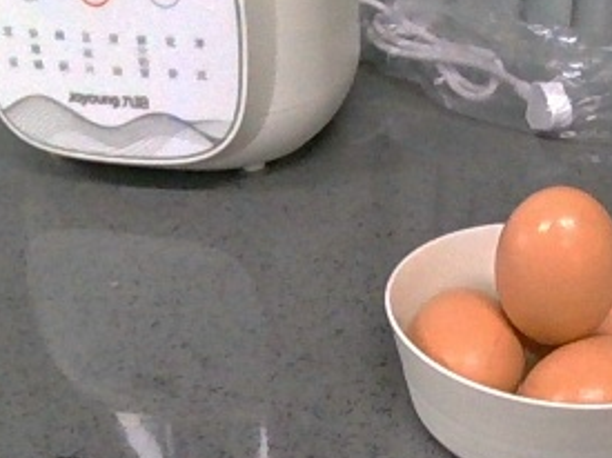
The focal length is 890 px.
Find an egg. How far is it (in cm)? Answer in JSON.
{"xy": [557, 250], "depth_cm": 28.9}
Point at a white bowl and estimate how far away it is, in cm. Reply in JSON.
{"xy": [557, 445], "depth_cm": 27.4}
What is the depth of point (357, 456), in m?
0.31
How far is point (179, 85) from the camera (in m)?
0.45
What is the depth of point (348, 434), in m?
0.32
